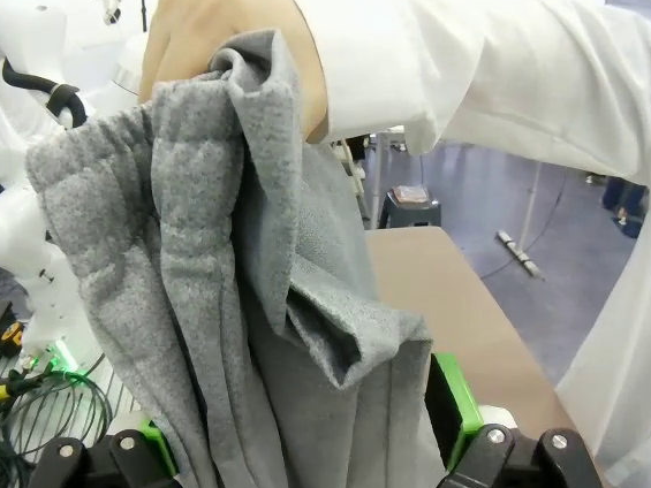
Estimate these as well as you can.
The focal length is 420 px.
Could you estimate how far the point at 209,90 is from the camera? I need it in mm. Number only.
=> 82
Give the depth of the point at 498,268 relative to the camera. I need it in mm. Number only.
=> 2294
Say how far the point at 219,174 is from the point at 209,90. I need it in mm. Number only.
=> 18
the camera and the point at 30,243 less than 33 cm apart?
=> No.
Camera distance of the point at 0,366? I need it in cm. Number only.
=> 69.3
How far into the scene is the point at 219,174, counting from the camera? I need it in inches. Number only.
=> 3.4
